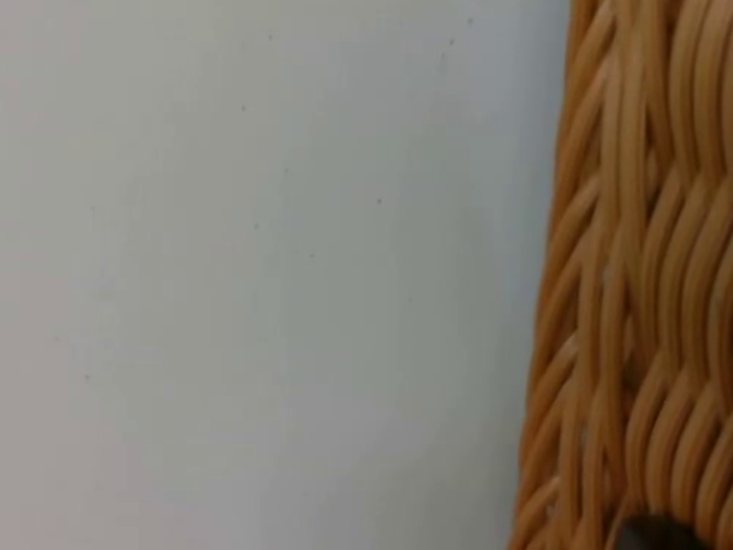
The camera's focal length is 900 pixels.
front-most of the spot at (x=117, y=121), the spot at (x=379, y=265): The spot at (x=117, y=121).
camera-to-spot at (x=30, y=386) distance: 0.203 metres.
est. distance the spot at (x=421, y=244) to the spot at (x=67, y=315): 0.098 metres.
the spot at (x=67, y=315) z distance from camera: 0.205 metres.
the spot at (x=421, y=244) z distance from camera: 0.255 metres.
